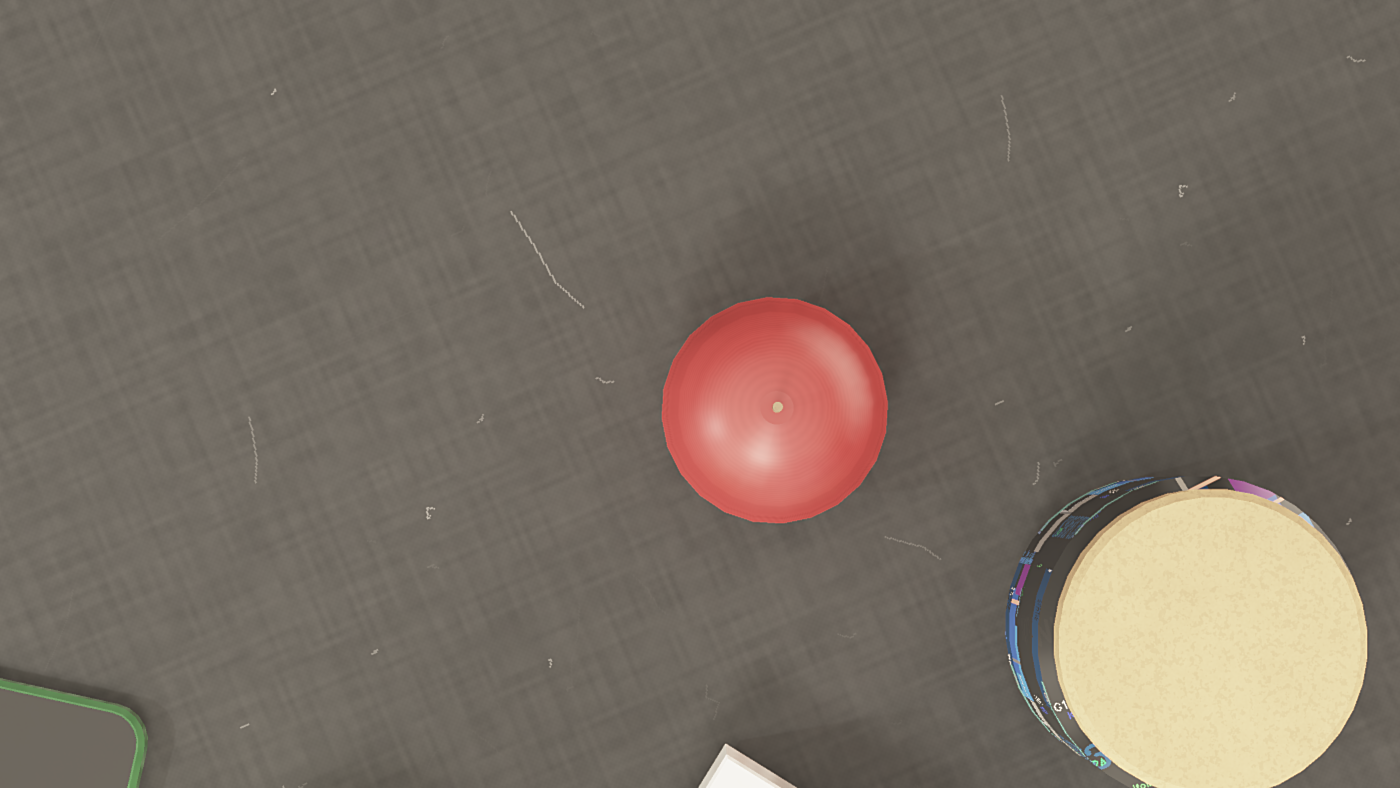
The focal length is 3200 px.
Along the camera's viewing axis, the spot at (830,348) is 32.9in out.
Along the camera's viewing axis, the spot at (245,254) is 34.8in out.
Along the camera's viewing axis, the jar seen at (1187,633) is 30.4in out.
Along the camera's viewing axis, the spot at (1076,679) is 30.4in out.
